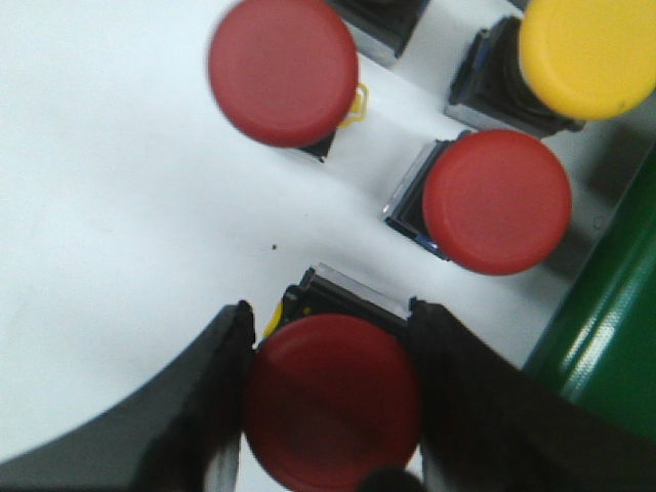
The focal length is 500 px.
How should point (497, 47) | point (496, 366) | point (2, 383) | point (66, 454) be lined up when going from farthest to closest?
point (2, 383)
point (497, 47)
point (496, 366)
point (66, 454)

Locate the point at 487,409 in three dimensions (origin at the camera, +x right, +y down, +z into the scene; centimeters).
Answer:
(2.5, 2.9, 7.9)

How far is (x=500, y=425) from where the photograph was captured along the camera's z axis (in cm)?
7.4

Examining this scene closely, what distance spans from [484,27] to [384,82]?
1.76 inches

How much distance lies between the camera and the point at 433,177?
0.13 m

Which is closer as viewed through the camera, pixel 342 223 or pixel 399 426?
pixel 399 426

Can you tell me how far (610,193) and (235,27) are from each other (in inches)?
6.48

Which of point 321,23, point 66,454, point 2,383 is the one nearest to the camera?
point 66,454

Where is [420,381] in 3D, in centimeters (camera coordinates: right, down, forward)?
(2.0, 3.5, 11.1)

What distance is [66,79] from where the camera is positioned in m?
0.20

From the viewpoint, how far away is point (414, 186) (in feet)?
0.57

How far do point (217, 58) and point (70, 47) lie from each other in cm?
10.5

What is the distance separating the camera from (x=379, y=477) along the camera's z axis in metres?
0.07

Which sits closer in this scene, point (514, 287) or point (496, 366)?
point (496, 366)

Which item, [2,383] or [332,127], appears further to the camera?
[2,383]

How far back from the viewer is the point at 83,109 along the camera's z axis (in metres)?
0.20

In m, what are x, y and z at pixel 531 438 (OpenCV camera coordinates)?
(0.026, 0.028, 0.066)

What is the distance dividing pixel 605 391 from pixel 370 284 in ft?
0.30

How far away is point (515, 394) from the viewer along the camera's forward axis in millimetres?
80

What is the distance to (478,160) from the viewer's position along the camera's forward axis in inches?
5.07

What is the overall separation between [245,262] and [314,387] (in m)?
0.11

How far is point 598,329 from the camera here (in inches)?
5.54

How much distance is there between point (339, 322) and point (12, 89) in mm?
170
